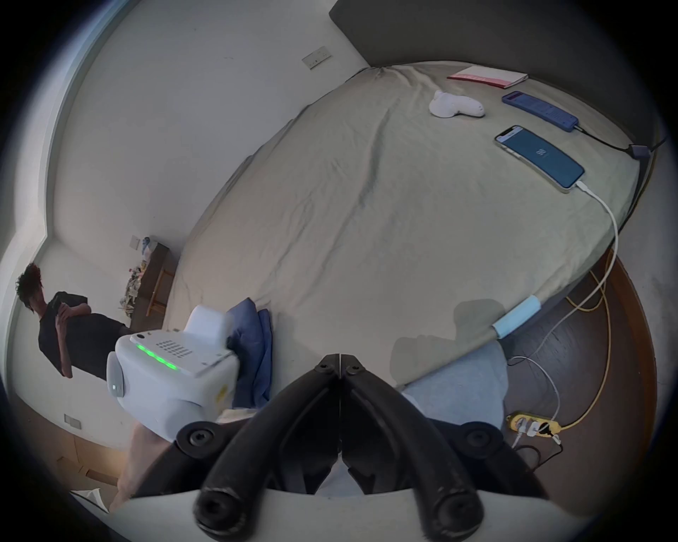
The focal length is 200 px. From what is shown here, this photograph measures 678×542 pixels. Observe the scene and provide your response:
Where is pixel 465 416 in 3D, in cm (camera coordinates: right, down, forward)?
(11.5, 13.2, 12.7)

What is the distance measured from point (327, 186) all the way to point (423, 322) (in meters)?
0.330

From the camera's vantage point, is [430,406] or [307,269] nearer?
[430,406]

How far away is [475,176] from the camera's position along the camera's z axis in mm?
213

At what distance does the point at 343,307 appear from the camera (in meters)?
0.253

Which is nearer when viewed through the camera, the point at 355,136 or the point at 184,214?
the point at 355,136

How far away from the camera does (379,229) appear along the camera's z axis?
0.272 m

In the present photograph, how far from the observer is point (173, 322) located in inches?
29.80

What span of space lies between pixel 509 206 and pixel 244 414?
494 mm

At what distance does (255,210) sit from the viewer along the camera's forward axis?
0.590 m

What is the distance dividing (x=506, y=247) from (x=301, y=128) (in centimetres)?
97.2

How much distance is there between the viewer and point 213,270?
61.3 cm

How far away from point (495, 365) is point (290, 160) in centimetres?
74.6

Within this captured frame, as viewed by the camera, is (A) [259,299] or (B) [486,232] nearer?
(B) [486,232]

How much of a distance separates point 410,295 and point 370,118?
0.509 metres

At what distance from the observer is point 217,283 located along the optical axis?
53.7 cm

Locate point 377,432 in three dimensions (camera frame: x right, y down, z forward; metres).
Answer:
(0.014, 0.059, 0.057)

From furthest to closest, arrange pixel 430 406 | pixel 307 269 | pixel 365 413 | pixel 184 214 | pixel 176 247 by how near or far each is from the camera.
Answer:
1. pixel 176 247
2. pixel 184 214
3. pixel 307 269
4. pixel 430 406
5. pixel 365 413

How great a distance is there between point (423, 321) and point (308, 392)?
15.5 centimetres

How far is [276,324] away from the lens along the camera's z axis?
312mm

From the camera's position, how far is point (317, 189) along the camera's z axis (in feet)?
1.368

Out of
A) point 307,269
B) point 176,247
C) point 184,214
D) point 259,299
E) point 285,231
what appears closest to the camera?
point 307,269

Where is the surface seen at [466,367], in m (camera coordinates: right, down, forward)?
(0.119, 0.090, 0.149)
